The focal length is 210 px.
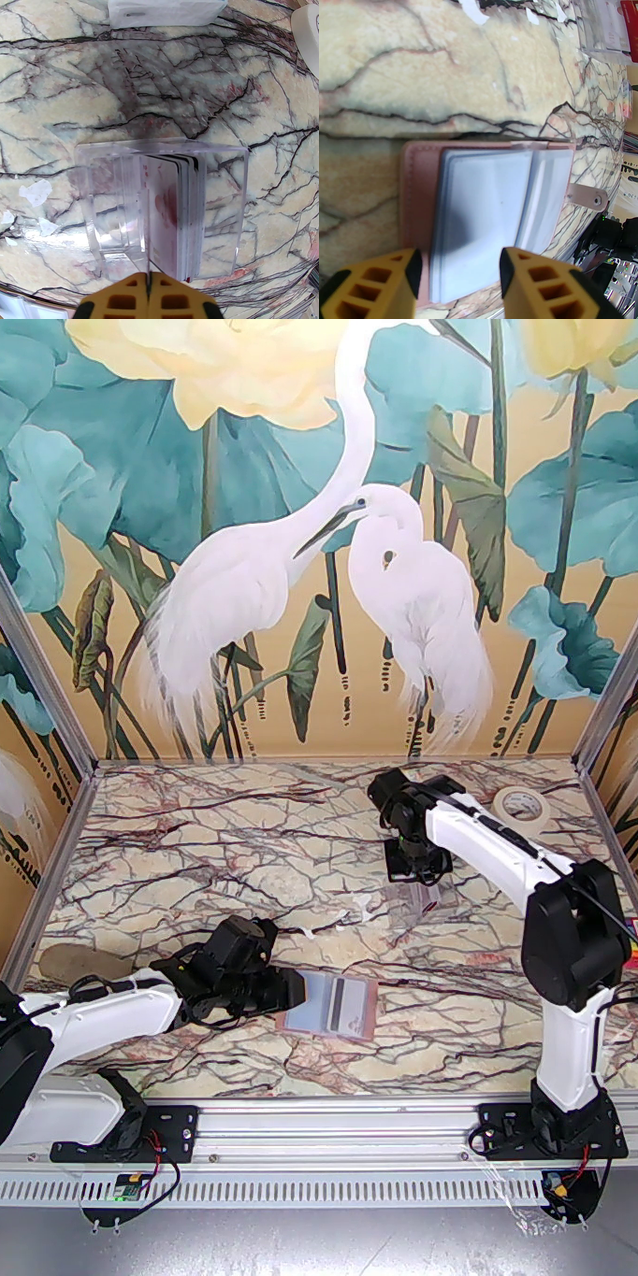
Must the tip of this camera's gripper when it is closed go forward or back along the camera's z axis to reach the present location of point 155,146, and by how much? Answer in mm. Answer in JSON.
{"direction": "forward", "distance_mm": 71}

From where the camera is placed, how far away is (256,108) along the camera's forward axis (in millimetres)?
189

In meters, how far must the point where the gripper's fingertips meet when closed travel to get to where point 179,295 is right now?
0.03

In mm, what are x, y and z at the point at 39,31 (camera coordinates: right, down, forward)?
(-109, -119, 139)

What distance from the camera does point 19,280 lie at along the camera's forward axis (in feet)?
0.57

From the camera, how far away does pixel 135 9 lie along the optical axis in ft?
0.39

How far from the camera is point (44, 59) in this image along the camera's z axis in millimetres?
146

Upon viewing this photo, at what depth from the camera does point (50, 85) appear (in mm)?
151

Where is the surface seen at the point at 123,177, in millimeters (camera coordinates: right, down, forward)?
(-30, 15, 176)

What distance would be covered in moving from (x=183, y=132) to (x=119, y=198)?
0.08m

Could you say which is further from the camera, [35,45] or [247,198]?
[247,198]

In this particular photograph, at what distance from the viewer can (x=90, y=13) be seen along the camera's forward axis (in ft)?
0.48

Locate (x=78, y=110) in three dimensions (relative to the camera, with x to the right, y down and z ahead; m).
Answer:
(-0.066, -0.041, 0.160)

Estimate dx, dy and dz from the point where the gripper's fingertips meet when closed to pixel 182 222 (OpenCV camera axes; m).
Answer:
(0.015, -0.014, 0.025)

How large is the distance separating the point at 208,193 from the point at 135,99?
0.11 m

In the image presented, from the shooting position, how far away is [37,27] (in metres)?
0.14

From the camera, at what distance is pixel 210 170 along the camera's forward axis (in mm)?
191

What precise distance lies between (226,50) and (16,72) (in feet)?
0.65

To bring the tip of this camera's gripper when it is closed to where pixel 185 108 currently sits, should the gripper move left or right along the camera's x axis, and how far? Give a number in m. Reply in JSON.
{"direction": "right", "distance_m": 0.024}

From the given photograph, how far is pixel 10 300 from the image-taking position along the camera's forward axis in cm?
16.8

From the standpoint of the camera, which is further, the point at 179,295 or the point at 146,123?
the point at 146,123

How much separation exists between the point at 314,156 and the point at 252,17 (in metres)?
0.19

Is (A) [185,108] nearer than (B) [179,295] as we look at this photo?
No

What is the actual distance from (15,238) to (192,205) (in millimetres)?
186

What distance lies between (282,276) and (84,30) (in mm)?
419
